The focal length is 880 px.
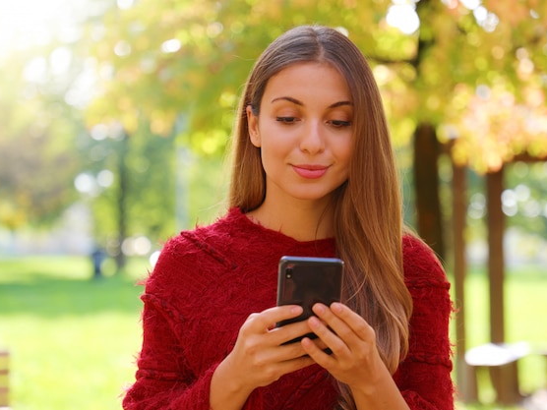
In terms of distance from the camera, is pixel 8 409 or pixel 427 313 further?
pixel 8 409

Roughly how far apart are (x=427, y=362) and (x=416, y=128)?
5.69 metres

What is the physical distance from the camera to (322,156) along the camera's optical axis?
208 cm

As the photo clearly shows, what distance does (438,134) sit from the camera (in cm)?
875

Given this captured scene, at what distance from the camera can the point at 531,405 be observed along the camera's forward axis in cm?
976

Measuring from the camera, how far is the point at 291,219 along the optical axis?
2263 millimetres

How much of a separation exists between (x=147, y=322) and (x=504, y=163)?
8.12m

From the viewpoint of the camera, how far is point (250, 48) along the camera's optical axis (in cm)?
588

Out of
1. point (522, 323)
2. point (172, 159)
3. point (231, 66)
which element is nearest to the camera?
point (231, 66)

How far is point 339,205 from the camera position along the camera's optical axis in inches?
88.0

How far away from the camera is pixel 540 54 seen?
6293 millimetres

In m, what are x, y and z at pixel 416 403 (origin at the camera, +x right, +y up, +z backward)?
(0.33, -0.46, -2.04)

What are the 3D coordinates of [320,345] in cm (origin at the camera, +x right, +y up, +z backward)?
(9, -28, -177)

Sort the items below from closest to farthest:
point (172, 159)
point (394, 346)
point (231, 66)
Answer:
point (394, 346) → point (231, 66) → point (172, 159)

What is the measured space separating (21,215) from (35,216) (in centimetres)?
175

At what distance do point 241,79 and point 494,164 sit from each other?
3.64m

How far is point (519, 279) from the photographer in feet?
138

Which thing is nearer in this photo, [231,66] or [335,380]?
[335,380]

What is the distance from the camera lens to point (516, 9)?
489 centimetres

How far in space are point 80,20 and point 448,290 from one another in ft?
17.9

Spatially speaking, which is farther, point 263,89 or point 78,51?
point 78,51

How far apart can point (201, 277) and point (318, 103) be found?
1.73ft

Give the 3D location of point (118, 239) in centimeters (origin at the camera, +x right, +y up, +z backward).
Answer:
(-722, -161, -4136)
